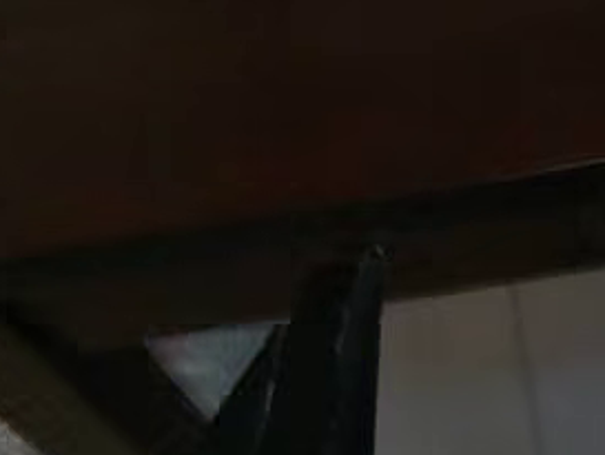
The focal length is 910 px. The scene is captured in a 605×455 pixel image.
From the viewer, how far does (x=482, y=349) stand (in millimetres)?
933

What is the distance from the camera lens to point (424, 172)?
0.237 metres

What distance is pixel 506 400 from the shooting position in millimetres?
891

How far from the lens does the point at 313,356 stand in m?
0.085

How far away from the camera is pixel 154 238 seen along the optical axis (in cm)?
25.9

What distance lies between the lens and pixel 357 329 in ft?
0.303
